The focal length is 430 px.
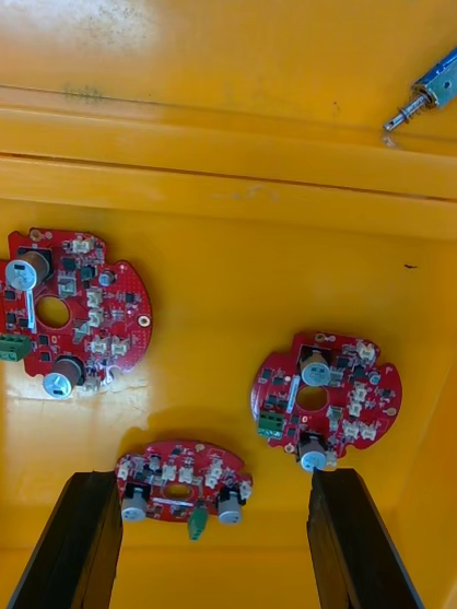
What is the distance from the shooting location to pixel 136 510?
278 mm

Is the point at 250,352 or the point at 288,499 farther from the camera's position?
the point at 288,499

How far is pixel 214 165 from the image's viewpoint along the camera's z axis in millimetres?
149

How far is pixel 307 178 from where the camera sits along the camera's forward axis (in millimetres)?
154

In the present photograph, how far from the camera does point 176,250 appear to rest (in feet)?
0.75

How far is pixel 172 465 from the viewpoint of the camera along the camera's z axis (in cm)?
27.6

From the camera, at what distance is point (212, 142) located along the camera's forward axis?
145 millimetres

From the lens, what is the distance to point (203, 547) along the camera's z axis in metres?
0.34

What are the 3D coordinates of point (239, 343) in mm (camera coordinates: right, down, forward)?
(7, 23, 258)

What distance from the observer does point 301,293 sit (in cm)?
24.7

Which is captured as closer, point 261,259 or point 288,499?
point 261,259

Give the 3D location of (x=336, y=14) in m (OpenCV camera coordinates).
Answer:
(0.049, -0.131, 0.187)

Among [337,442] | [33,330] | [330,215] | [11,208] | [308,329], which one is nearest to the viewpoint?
[330,215]

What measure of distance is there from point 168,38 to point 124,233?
94 mm

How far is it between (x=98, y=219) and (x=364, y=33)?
15.5 cm

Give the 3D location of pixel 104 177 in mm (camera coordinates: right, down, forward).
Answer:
(-43, -44, 147)

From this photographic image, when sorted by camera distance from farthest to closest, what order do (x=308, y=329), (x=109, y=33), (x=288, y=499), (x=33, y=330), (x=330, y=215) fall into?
(x=288, y=499), (x=308, y=329), (x=33, y=330), (x=109, y=33), (x=330, y=215)

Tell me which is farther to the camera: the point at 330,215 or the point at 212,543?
the point at 212,543

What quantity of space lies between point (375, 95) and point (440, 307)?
0.13 meters

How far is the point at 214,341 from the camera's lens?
25.6 cm

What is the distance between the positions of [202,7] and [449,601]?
0.37 meters

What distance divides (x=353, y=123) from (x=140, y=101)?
0.341 ft
